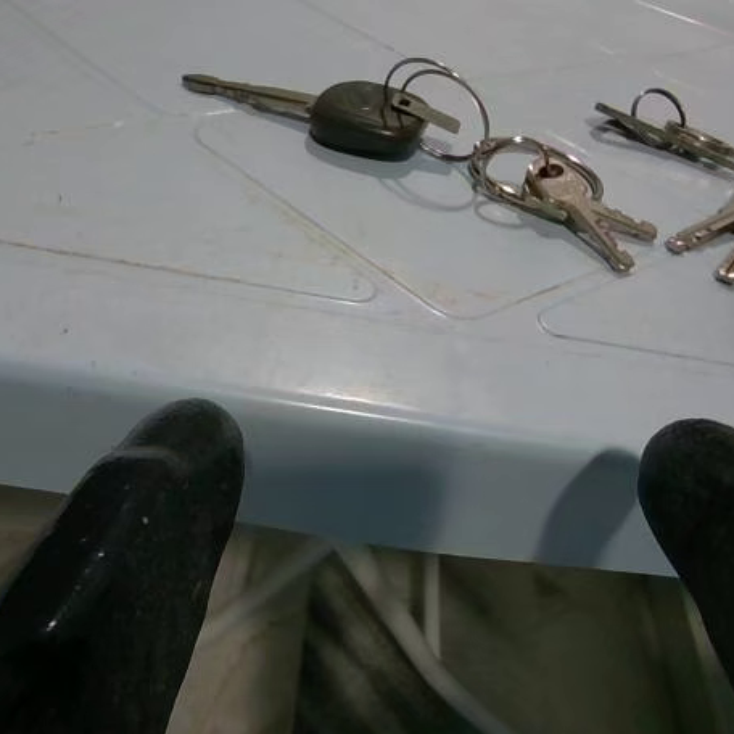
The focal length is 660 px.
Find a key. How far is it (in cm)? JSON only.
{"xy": [367, 119], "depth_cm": 18.3}
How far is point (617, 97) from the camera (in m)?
0.263
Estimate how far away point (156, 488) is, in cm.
7.1
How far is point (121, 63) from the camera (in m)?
0.194
